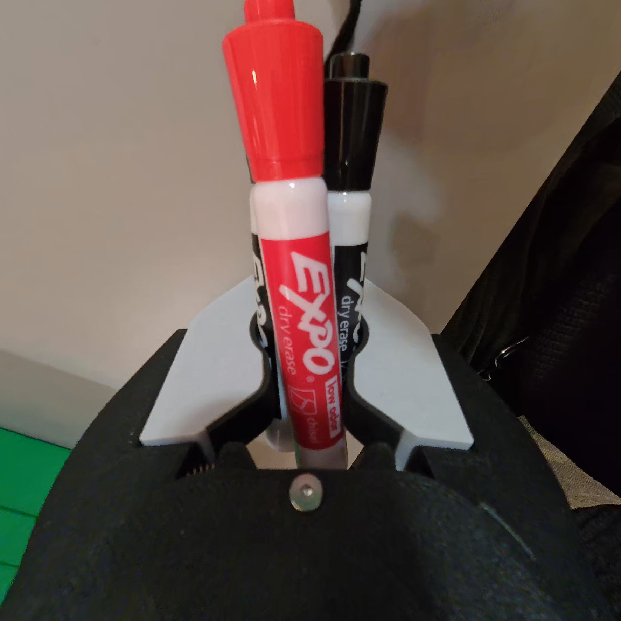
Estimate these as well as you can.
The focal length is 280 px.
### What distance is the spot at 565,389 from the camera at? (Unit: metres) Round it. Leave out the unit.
0.21

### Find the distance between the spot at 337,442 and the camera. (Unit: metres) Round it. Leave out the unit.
0.09

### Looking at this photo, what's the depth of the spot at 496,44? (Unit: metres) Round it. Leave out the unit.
0.11

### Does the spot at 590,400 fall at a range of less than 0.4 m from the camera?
yes

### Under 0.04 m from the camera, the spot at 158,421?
no

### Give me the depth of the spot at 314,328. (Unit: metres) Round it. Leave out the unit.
0.07

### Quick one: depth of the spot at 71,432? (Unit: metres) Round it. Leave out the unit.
0.24

